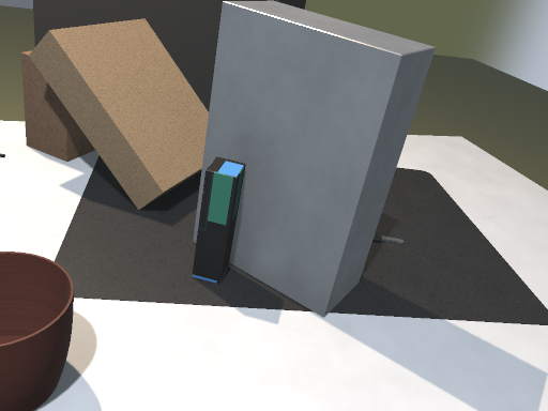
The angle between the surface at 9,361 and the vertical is 2°.
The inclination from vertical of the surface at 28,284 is 4°.
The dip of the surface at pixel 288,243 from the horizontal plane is 90°.
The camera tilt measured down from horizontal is 28°.
